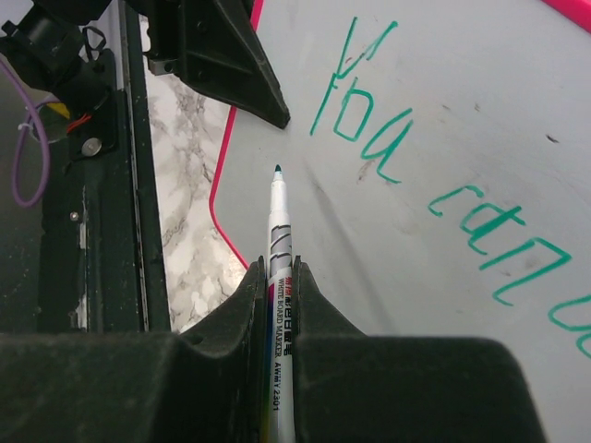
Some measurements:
Q1. What's the depth of the spot at column 38, row 173 in this frame? Measure in centimeters. No need to be exact. Return JSON.
A1. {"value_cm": 51}

Q2. Looking at this photo, what's the depth of the spot at column 369, row 82? Measure in centimeters. No need to be exact. Return JSON.
A2. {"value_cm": 18}

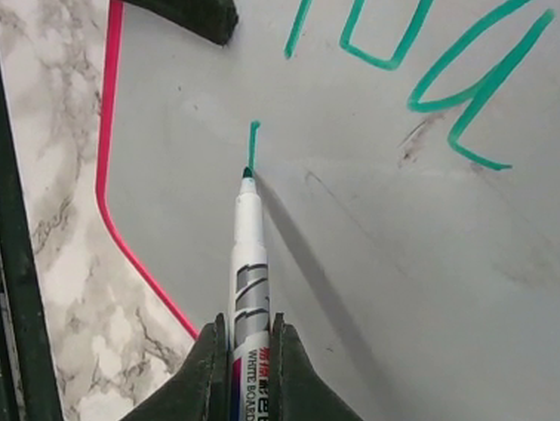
Q3. What's the depth of the spot at column 454, row 39 in this frame? Measure in centimeters. No need to be exact. Return JSON.
A3. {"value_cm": 12}

Q4. Looking at this photo, what's the depth of the spot at column 46, row 315? Measure in centimeters. No need to be exact. Return JSON.
A4. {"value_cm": 35}

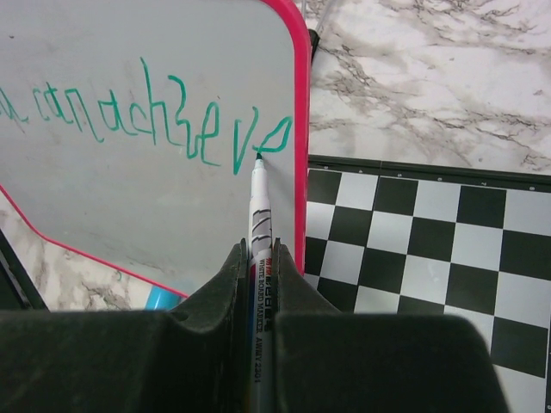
Q5. What's the depth of the spot at column 295, row 64 in this frame? Measure in centimeters. No need to be exact. Return JSON.
A5. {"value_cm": 14}

Q6. Looking at this photo, what's the depth of the spot at column 302, row 307? Measure in centimeters. No need to be exact. Return JSON.
A6. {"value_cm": 8}

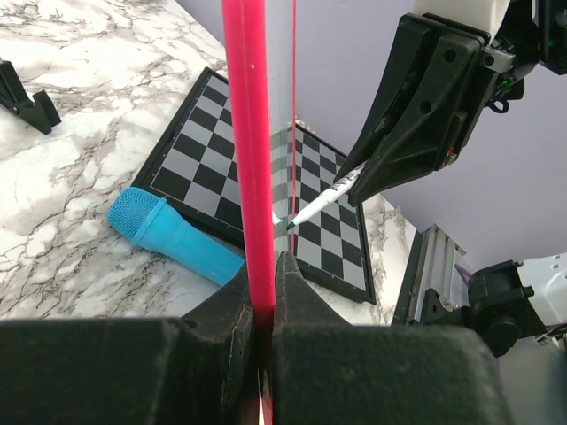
Q7. What's the depth of the spot at column 417, row 127 in this frame? Measure in centimeters. No need to be exact. Return JSON.
A7. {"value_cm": 23}

Q8. Looking at this photo, what's the depth of the spot at column 488, row 237? Measure in centimeters. No need to be exact. Return JSON.
A8. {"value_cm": 69}

